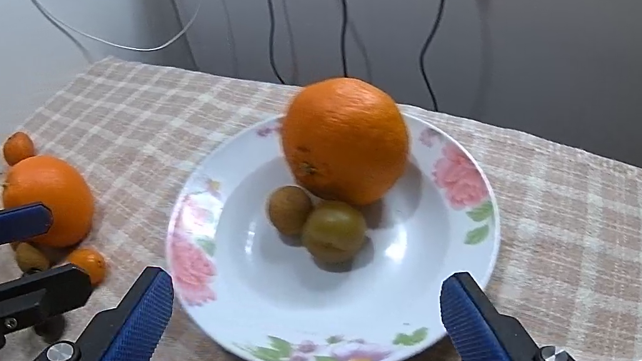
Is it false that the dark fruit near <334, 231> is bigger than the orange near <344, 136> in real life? Yes.
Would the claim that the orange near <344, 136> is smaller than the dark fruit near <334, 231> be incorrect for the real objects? Yes.
